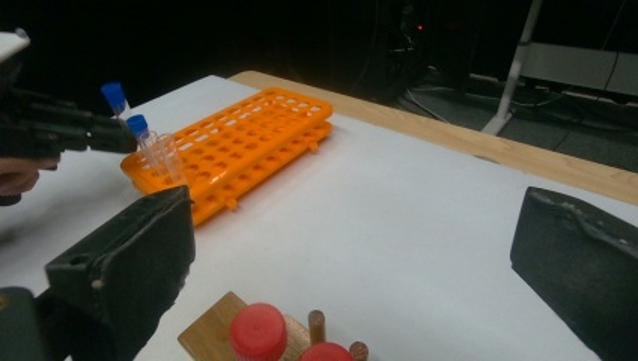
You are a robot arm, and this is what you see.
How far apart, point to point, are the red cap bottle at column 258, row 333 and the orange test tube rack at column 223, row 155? The estimated distance from the orange test tube rack at column 223, row 155 to the red cap bottle at column 258, row 333 is 27.0 cm.
